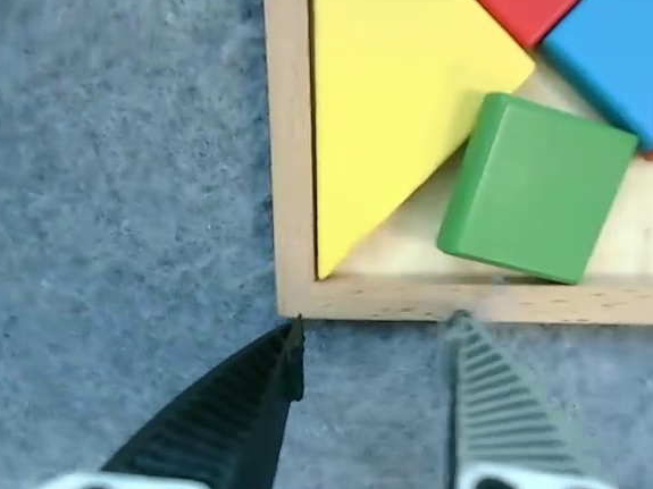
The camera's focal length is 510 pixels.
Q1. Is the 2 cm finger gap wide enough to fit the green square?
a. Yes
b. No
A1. b. No

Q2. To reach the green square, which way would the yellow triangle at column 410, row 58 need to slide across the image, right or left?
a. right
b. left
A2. a. right

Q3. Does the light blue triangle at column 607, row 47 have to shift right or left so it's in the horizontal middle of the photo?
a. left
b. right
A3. a. left

